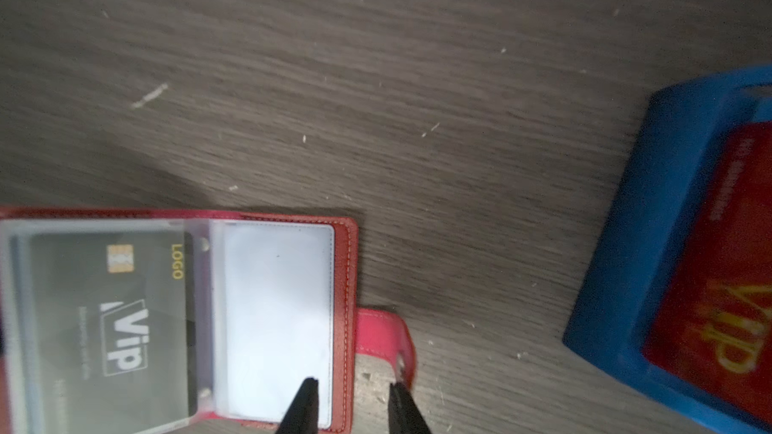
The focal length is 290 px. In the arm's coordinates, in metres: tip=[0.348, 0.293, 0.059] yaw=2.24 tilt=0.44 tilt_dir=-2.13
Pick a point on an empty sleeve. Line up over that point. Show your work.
Empty sleeve: at (278, 311)
Where the gripper would land: (376, 341)
Offset right in the image ≈ -0.046 m
Offset up in the image ≈ 0.013 m
Image right, in the arm's axes = (cos(yaw), sin(yaw)) = (cos(2.24), sin(2.24)) = (-0.620, 0.784)
Image up, in the arm's axes = (-sin(yaw), cos(yaw)) = (-0.784, -0.620)
Move = offset right * image right + offset up * image up = -0.046 * (-0.620, 0.784) + 0.013 * (-0.784, -0.620) = (0.018, -0.044) m
Target = tip + move = (0.348, 0.293) + (0.018, -0.044) = (0.366, 0.249) m
Length of the move = sqrt(0.018^2 + (-0.044)^2) = 0.048 m
Lined up to begin with (within 0.02 m)? 0.048 >= 0.02, so no
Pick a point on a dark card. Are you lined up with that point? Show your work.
Dark card: at (109, 324)
Where the gripper would land: (376, 341)
Offset right in the image ≈ -0.099 m
Offset up in the image ≈ 0.016 m
Image right, in the arm's axes = (cos(yaw), sin(yaw)) = (cos(2.24), sin(2.24)) = (-0.620, 0.784)
Image up, in the arm's axes = (-sin(yaw), cos(yaw)) = (-0.784, -0.620)
Move = offset right * image right + offset up * image up = -0.099 * (-0.620, 0.784) + 0.016 * (-0.784, -0.620) = (0.049, -0.088) m
Target = tip + move = (0.348, 0.293) + (0.049, -0.088) = (0.397, 0.205) m
Length of the move = sqrt(0.049^2 + (-0.088)^2) = 0.101 m
Lined up (within 0.02 m)? 0.101 >= 0.02, so no
